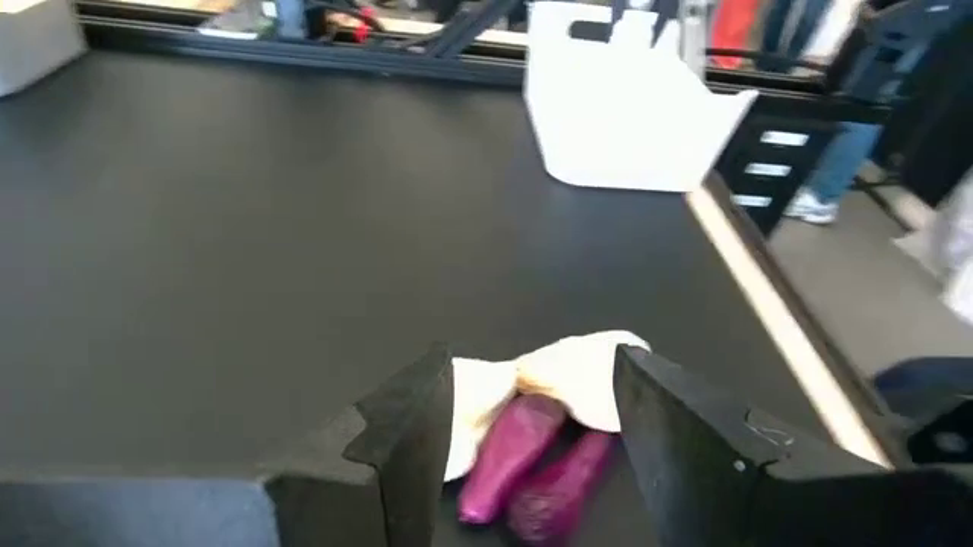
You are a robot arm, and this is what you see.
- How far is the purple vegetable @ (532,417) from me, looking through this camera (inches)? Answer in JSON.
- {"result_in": 7.6}
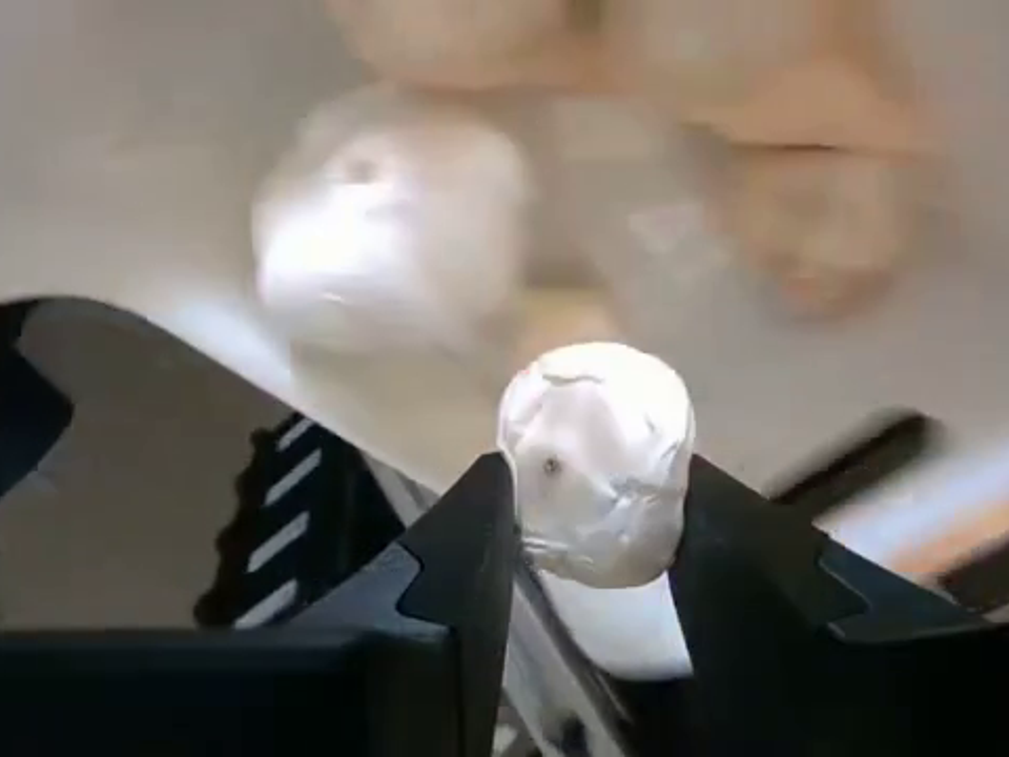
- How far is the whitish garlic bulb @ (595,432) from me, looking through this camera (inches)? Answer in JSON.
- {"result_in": 4.0}
